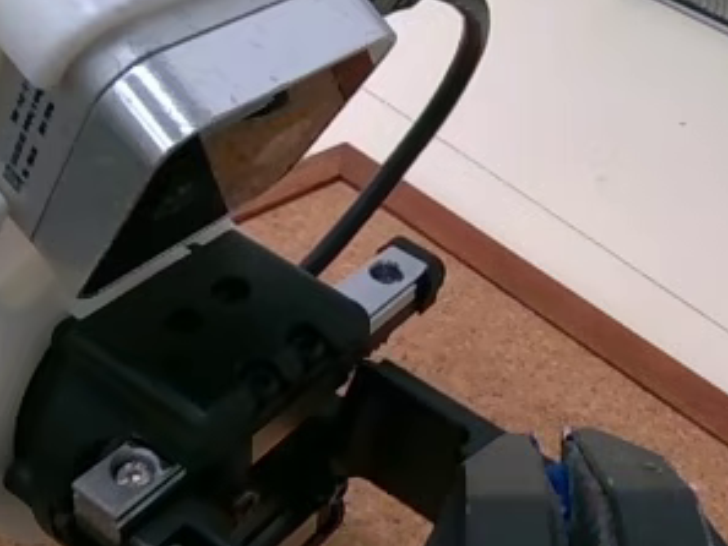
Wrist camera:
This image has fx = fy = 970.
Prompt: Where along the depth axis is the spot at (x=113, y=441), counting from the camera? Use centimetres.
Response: 13.8 cm

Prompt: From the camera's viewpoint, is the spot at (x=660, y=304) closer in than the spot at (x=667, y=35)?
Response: yes

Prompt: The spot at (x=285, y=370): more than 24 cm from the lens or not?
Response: no

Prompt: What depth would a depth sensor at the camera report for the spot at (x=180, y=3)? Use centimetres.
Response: 10.6 cm

